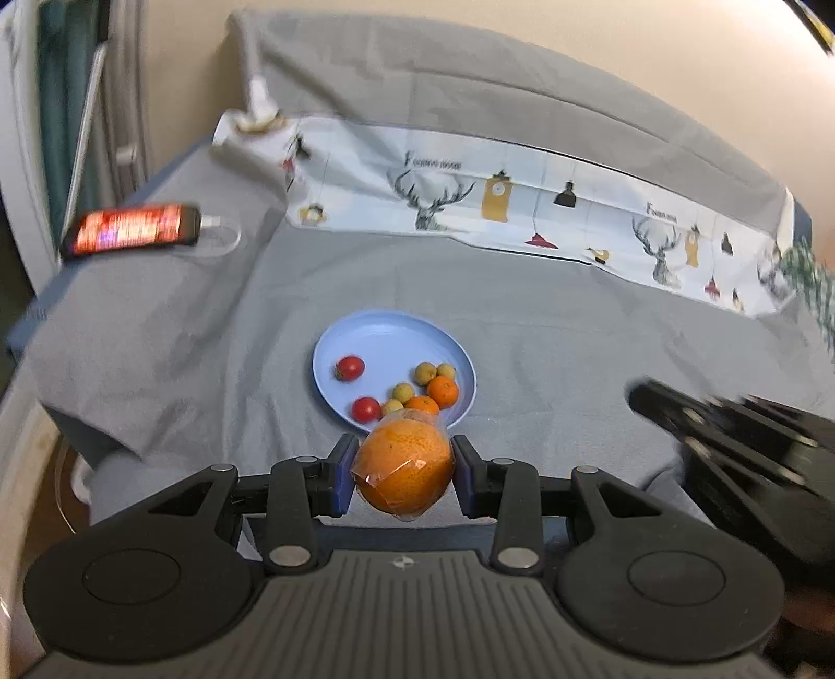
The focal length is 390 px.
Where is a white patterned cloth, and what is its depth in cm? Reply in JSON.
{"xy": [522, 209], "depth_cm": 81.2}
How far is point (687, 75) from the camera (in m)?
0.646
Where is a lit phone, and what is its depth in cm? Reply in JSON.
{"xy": [131, 230], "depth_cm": 31.6}
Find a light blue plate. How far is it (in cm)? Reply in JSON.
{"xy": [386, 335], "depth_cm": 51.7}
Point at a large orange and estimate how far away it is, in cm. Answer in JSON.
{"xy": [405, 465], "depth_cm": 11.6}
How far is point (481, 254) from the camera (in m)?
0.722
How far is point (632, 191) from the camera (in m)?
0.775
